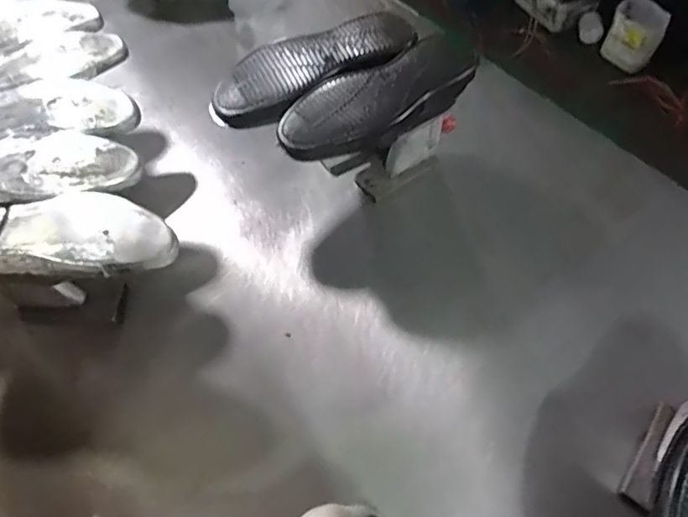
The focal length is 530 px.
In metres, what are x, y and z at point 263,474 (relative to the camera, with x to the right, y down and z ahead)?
(-0.095, 0.255, 0.622)

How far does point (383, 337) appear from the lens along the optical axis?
69.4 centimetres

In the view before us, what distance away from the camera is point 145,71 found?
0.998 meters

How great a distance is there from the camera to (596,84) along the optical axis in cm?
188.8

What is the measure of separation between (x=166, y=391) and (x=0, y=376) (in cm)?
21.4

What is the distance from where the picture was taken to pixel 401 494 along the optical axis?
603mm

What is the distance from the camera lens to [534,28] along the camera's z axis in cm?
198.0

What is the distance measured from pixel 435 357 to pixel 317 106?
35.1 centimetres

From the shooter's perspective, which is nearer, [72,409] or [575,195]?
[72,409]

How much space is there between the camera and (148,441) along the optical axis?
2.063ft

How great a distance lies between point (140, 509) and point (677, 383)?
2.162 feet

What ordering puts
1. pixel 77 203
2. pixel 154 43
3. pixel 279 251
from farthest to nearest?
pixel 154 43 → pixel 279 251 → pixel 77 203

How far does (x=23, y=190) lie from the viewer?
0.589 meters

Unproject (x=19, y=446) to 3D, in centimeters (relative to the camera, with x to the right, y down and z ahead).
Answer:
(-38.2, 22.2, 61.9)

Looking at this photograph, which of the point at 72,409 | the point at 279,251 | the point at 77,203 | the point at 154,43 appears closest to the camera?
the point at 77,203

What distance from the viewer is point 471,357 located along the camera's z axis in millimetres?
685

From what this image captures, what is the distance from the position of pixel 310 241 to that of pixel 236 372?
0.706ft

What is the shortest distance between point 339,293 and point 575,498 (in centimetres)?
37.2

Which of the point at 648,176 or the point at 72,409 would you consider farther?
the point at 648,176

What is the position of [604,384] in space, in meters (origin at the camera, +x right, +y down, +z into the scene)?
(0.325, 0.157, 0.655)

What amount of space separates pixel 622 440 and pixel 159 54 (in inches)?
38.38

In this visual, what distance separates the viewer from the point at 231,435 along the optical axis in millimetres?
639

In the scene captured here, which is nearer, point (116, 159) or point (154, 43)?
point (116, 159)
